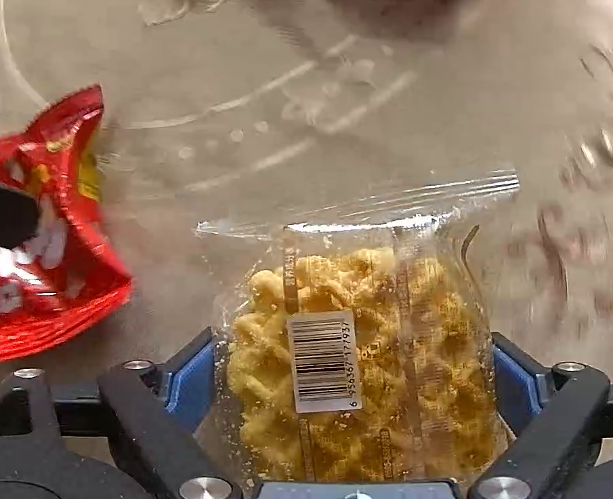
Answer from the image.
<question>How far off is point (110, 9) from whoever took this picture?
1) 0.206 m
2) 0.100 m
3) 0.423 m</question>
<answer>1</answer>
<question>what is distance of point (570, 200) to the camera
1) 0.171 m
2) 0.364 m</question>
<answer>1</answer>
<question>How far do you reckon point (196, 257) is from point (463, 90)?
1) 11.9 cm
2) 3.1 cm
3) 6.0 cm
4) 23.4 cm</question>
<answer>1</answer>
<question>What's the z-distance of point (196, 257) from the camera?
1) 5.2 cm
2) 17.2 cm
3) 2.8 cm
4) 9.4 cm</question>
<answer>2</answer>
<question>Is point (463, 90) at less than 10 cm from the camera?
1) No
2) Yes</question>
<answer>1</answer>
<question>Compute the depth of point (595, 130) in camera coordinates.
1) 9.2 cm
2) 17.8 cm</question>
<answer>2</answer>
